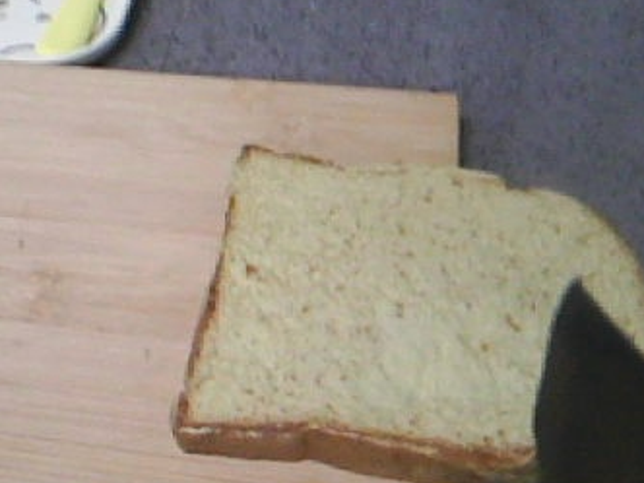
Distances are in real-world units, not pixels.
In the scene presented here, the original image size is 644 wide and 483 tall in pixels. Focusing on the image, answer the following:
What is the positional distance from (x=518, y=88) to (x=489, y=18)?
47mm

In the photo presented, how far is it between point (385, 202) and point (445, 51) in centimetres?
12.2

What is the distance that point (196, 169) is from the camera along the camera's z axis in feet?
1.217

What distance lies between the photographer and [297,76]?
0.424 metres

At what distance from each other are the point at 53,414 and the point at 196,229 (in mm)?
86

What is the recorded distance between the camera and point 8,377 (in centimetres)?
31.5

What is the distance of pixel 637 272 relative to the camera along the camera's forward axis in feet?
1.080

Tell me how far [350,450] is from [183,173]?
0.431ft

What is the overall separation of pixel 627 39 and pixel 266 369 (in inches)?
9.76

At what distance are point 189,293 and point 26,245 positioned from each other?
0.212 feet

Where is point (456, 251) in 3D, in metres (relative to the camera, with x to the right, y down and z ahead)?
(0.045, 0.003, 0.333)

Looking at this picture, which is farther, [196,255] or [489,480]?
[196,255]

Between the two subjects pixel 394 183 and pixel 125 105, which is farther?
pixel 125 105

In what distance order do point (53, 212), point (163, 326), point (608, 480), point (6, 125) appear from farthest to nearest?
1. point (6, 125)
2. point (53, 212)
3. point (163, 326)
4. point (608, 480)

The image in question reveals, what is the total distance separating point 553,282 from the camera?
32.6 centimetres

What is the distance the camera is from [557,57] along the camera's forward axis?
436 millimetres

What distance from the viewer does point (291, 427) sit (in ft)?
0.950

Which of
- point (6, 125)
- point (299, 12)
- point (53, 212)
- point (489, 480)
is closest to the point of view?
point (489, 480)

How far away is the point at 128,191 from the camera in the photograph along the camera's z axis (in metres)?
0.363

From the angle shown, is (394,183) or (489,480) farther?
(394,183)

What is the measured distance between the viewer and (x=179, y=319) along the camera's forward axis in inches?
13.08

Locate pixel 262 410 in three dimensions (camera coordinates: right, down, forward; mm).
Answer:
(-18, 50, 292)

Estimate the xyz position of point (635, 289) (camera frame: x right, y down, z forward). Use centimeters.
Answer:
(9.9, 1.5, 32.5)
